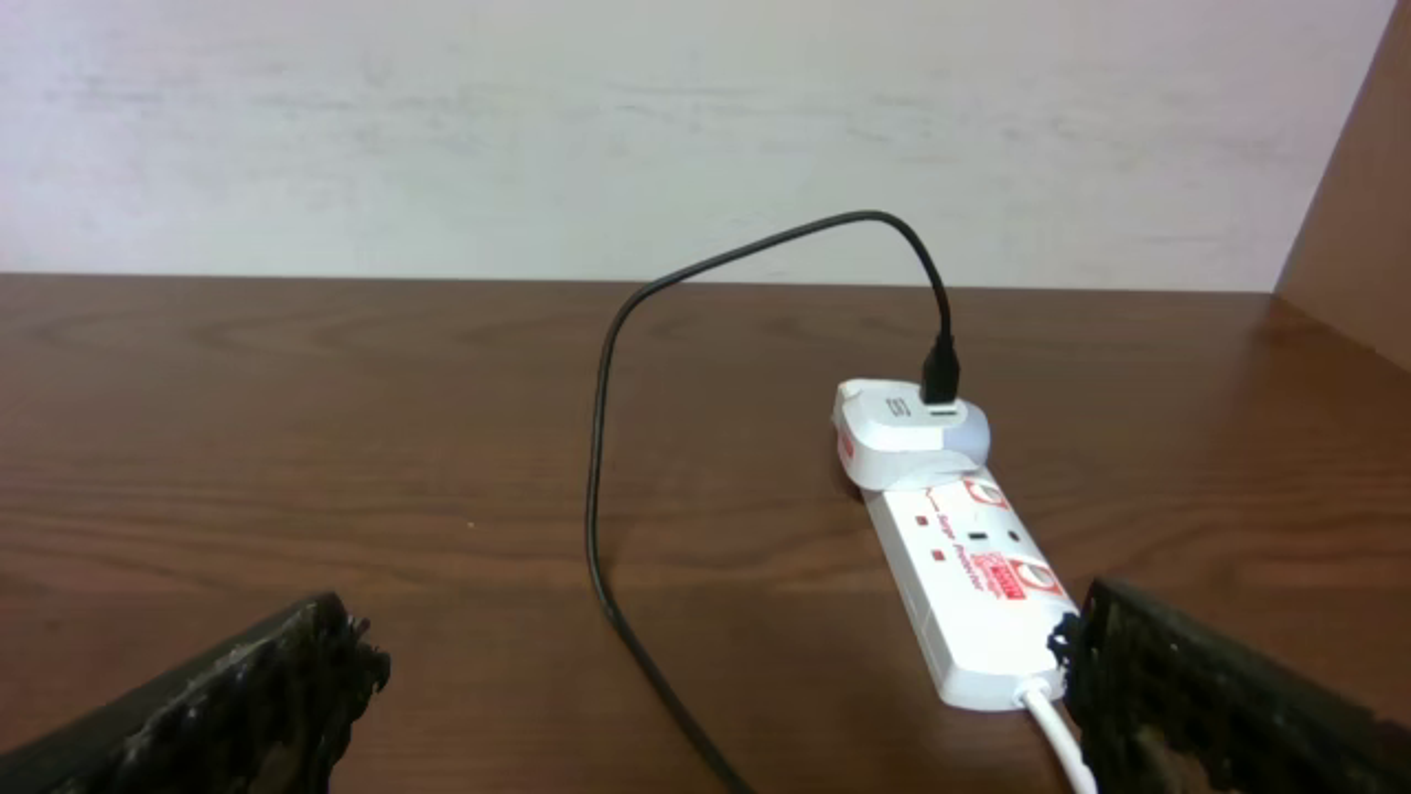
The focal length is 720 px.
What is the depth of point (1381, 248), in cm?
57.2
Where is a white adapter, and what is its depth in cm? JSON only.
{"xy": [986, 598], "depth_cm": 28.6}
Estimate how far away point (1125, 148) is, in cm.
59.5
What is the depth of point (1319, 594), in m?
0.330
